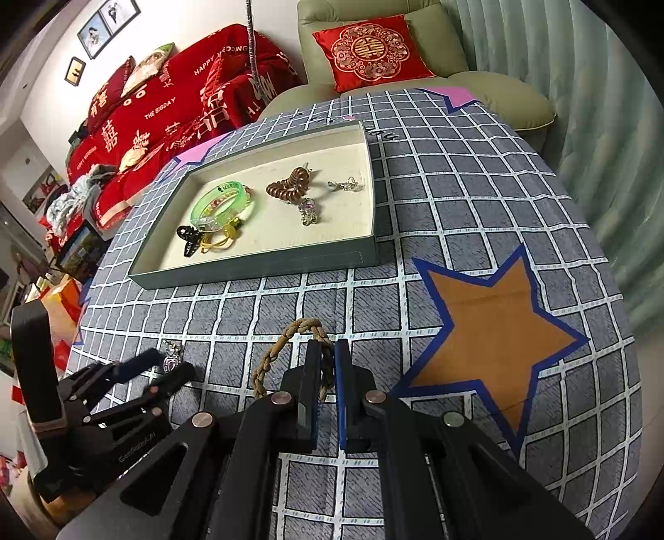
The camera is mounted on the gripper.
- the surface at x=207, y=373 depth (from camera): 7.4 in.
- the surface at x=494, y=353 depth estimate: 5.5 in.
- estimated depth of the surface at x=449, y=366: 5.7 in.
- more distant: the surface at x=294, y=234 or the surface at x=457, y=273: The surface at x=294, y=234.
- the surface at x=299, y=240 distance from viewpoint: 9.2 in.
- lens-to-surface at x=476, y=237 distance: 7.4 in.
- Euclidean the surface at x=449, y=366–the surface at x=494, y=353: 1.3 in.
